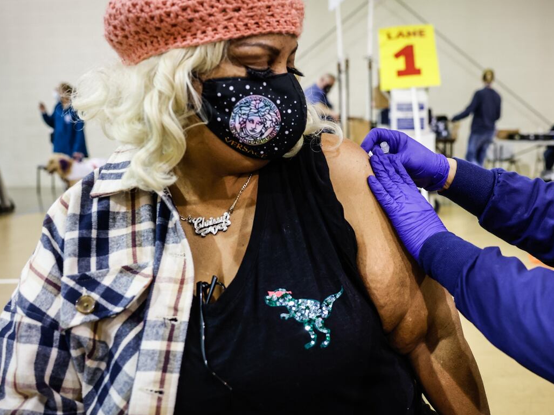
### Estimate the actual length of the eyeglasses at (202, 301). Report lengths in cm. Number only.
13.9

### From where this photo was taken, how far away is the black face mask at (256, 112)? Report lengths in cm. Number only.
77.0

